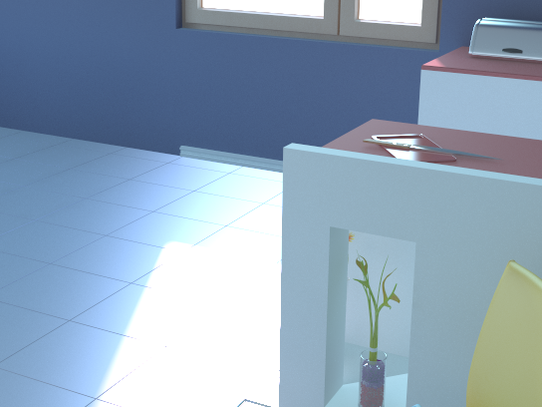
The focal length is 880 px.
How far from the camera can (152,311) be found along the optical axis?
310cm

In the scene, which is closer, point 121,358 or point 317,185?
point 317,185

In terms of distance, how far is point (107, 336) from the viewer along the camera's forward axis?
2.92 m

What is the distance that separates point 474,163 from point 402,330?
0.58m

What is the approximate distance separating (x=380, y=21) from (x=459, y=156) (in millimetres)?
2158

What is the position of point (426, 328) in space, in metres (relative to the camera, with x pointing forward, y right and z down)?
(2.09, 0.37, 0.29)

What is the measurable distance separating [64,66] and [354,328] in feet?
10.5

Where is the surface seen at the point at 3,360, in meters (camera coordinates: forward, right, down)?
(2.77, -0.82, 0.48)

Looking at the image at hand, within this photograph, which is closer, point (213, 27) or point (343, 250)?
point (343, 250)

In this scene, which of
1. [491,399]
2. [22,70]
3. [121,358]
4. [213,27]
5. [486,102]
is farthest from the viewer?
[22,70]

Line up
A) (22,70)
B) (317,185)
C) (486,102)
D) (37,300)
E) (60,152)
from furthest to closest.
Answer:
1. (22,70)
2. (60,152)
3. (486,102)
4. (37,300)
5. (317,185)

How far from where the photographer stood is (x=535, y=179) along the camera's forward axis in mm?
1907

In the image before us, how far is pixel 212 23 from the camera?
4697mm

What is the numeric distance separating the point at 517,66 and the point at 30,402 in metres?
2.27

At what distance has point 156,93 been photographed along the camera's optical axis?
494cm

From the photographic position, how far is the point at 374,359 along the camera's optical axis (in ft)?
7.30

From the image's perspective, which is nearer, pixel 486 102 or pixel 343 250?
pixel 343 250

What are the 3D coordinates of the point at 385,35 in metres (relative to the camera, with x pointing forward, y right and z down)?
(4.27, 0.56, -0.82)

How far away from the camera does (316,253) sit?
2.17 m

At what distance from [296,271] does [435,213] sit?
40 centimetres

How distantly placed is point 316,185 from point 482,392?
63 cm

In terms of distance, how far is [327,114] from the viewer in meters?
4.49

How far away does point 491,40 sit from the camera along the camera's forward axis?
12.2 feet
